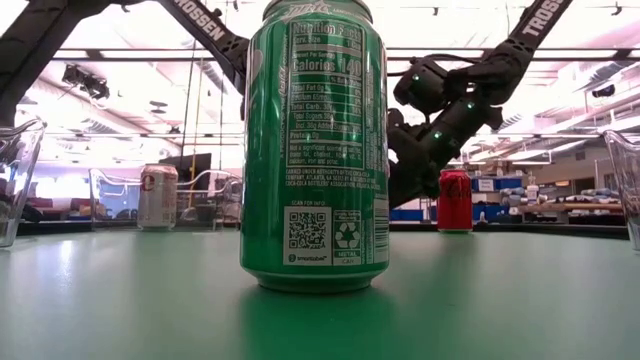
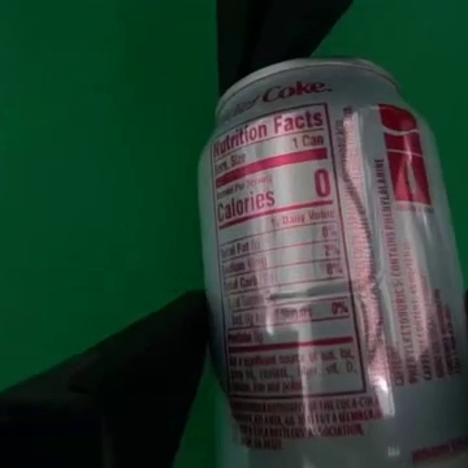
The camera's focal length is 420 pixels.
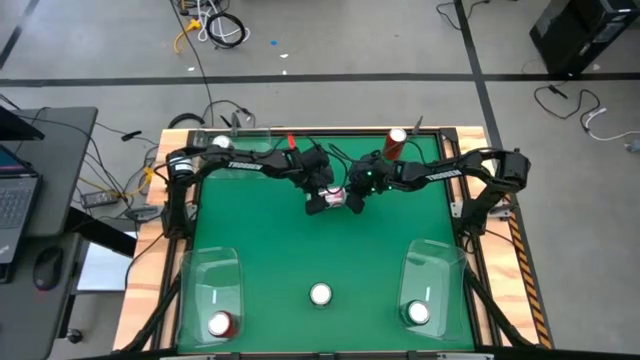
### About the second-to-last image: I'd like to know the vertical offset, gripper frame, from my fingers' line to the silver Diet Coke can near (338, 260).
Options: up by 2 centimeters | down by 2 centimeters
up by 2 centimeters

